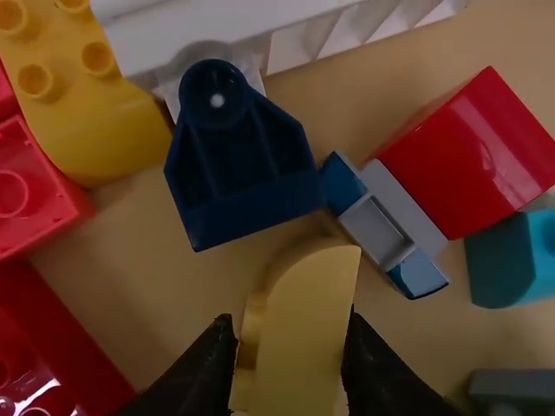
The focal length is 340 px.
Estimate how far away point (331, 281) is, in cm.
7.9
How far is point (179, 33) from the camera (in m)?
0.066
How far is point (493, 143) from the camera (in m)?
0.083
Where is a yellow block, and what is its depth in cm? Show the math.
Location: (305, 339)
Edge pixels: (242, 318), (345, 335)
Apparent size = sqrt((345 - 242)**2 + (335 - 318)**2) = 104 px
Real size ~ 2.5 cm
Depth = focal length * real size / apparent size = 340 * 2.5 / 104 = 8.2 cm
